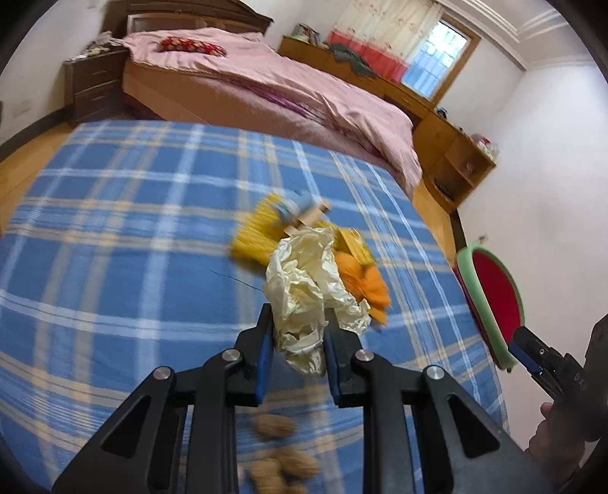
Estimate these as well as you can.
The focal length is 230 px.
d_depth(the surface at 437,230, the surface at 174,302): 65in.
